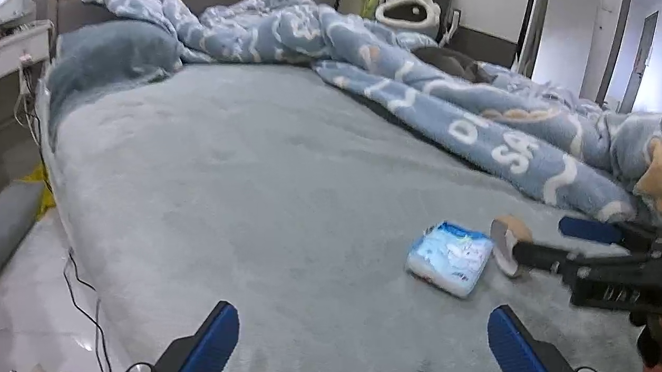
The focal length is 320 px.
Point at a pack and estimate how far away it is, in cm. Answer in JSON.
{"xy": [449, 256], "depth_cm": 25.0}
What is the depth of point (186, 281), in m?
0.218
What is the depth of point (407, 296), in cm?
23.0
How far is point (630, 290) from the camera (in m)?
0.121
